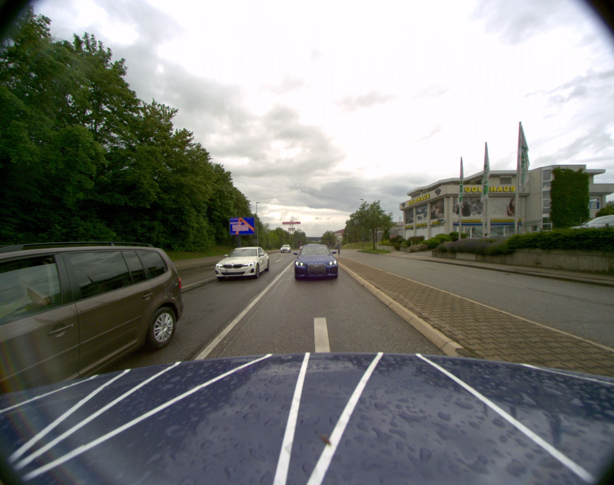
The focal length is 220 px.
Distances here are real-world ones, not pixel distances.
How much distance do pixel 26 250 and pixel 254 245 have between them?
42.6 metres

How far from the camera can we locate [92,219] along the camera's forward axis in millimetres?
17998

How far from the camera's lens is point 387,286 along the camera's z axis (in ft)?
23.2

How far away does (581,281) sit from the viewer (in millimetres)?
8253

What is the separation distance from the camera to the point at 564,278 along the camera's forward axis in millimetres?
8850

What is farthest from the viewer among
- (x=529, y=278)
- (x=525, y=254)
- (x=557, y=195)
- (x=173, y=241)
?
(x=557, y=195)

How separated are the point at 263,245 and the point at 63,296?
199 feet

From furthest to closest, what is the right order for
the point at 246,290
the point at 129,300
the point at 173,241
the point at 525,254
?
the point at 173,241 > the point at 525,254 > the point at 246,290 > the point at 129,300

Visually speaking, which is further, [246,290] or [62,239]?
[62,239]

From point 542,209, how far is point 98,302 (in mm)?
49668

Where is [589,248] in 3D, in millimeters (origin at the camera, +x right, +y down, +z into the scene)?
(12471, 172, 9562)

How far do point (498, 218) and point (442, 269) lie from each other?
109 ft

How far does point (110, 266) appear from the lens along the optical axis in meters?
2.71

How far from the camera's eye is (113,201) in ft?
55.9

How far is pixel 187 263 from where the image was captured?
760 inches

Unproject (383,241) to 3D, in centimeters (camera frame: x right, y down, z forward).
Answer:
(1726, -75, 4916)

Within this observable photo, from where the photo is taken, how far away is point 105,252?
1767 centimetres

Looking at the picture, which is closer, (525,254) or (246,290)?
(246,290)

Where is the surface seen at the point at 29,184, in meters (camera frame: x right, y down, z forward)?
(-19.21, -4.14, 14.84)

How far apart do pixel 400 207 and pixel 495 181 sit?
60.4 feet

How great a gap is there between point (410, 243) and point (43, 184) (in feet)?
135

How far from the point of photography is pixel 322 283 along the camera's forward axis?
28.1 feet

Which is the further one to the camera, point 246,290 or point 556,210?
point 556,210
